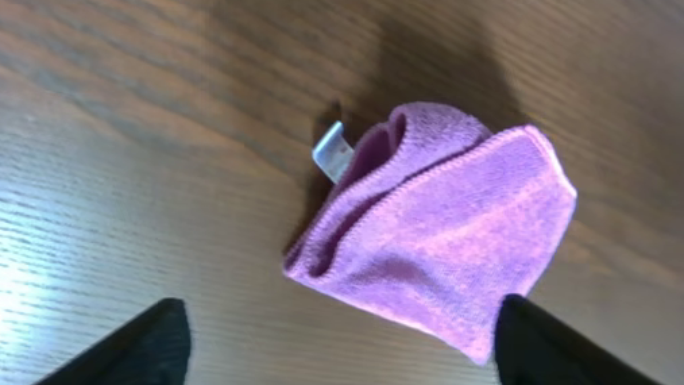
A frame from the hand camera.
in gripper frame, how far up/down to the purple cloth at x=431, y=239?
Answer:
You'd move 7.2 cm down.
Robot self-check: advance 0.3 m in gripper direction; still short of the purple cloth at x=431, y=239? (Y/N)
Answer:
N
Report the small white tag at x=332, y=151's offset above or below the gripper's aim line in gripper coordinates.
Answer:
It's 3.0 cm down in the gripper's frame.
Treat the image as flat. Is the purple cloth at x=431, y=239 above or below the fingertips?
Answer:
In the image, the purple cloth at x=431, y=239 is above the fingertips.
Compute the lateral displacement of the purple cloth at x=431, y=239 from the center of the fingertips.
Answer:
5.4 cm right, more or less.
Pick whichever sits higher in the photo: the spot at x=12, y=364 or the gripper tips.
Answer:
The gripper tips are higher in the photo.
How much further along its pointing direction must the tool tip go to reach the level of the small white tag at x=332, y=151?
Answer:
Still 15.0 cm.
